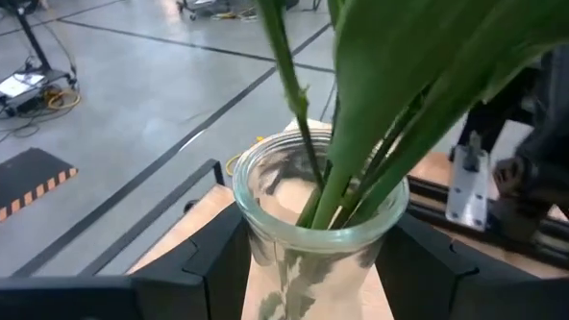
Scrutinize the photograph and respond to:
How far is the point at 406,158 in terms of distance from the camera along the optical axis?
2.70 inches

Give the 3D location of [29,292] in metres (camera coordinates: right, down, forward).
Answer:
(-0.029, 0.015, 0.034)

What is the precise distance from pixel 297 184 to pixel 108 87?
120.44 inches

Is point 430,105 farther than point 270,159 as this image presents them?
No

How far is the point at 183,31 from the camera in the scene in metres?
3.685

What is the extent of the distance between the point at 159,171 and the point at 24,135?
3.758ft

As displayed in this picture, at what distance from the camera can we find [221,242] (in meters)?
0.072

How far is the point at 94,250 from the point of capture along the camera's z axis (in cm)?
149.1

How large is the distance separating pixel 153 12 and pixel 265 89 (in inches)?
109.29

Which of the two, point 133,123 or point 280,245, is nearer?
point 280,245

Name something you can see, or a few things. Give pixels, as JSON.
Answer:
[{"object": "clear glass vase", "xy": [310, 227]}]

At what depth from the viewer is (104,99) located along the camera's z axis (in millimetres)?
2536

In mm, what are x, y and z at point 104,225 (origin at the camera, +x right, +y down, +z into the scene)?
(-938, 341, 1604)

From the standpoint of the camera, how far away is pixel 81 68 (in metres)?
2.978

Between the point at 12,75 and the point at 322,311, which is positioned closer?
the point at 322,311

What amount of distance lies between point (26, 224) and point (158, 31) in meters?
2.817

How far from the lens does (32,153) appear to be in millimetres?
2003

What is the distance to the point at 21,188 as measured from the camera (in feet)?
5.750
